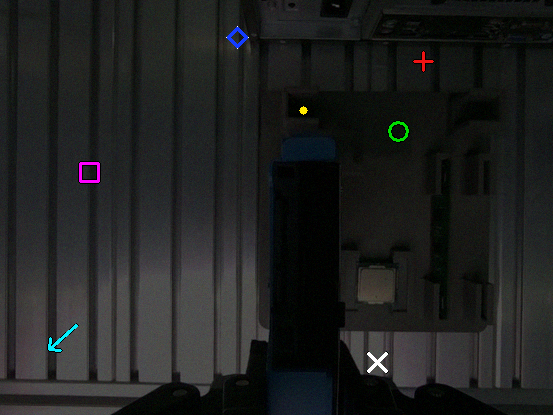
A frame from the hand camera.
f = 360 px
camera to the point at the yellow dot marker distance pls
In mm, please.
about 315mm
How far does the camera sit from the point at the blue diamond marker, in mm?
about 336mm
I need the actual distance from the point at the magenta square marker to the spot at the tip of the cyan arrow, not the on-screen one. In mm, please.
about 174mm
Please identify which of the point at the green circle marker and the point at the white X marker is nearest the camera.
the point at the green circle marker
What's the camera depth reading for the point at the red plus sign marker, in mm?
about 331mm
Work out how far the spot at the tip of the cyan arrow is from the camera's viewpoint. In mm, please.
about 343mm
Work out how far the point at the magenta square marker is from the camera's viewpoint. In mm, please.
about 340mm
